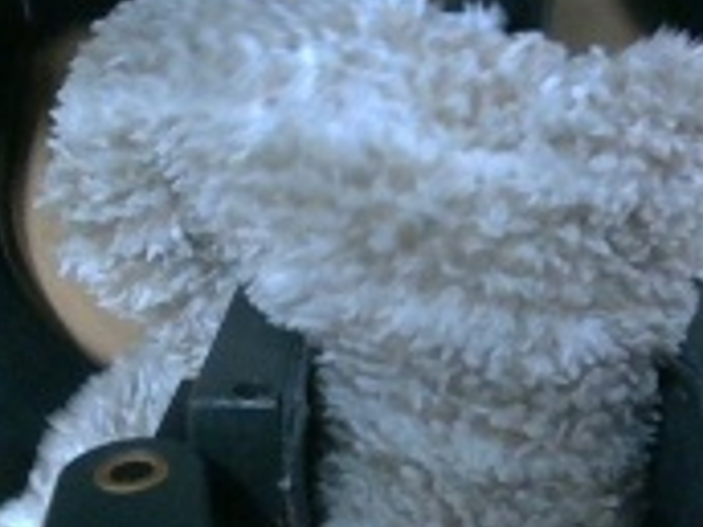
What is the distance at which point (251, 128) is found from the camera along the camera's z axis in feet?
0.301

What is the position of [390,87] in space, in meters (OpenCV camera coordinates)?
(0.004, -0.017, 0.089)

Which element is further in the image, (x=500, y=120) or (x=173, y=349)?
(x=173, y=349)

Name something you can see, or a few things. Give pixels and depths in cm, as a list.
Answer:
- white fluffy cloth (472,210): 8.4 cm

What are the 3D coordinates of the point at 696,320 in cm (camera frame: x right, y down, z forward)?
(3.4, 0.6, 8.6)

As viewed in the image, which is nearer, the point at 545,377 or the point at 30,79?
the point at 545,377

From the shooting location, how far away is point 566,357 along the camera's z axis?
3.19 inches

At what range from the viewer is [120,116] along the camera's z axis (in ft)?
0.331

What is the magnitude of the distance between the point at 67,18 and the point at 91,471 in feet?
0.802

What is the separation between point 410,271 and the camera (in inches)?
3.31

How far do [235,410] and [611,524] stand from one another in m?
0.038

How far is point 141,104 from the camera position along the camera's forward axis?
0.327 ft

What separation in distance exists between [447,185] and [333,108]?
0.014m

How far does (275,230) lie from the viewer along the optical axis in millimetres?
89

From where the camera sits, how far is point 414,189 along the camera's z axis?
8.5 cm

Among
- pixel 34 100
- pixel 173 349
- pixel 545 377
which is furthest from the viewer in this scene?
pixel 34 100

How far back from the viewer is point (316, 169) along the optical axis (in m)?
0.088

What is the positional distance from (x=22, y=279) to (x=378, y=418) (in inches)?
6.25
